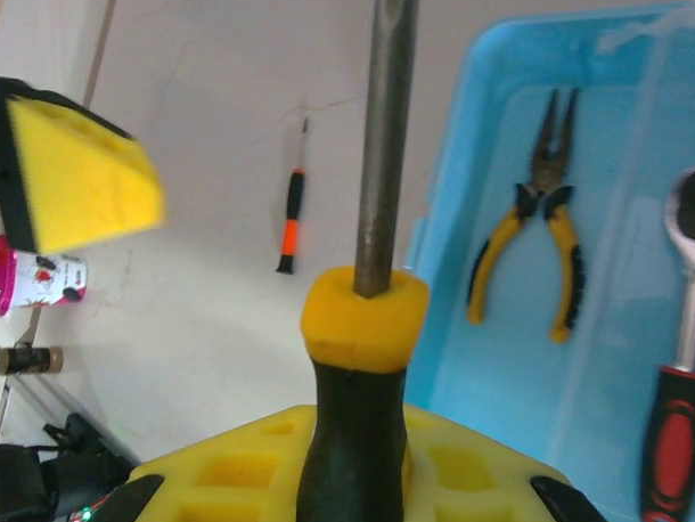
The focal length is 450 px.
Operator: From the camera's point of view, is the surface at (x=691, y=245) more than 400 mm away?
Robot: No
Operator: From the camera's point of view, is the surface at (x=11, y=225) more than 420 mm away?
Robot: No
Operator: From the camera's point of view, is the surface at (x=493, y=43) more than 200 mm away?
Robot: Yes
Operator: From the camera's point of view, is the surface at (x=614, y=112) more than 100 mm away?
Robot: Yes
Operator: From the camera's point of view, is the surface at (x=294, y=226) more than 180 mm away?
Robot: Yes
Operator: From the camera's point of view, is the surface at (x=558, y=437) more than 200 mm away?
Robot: Yes
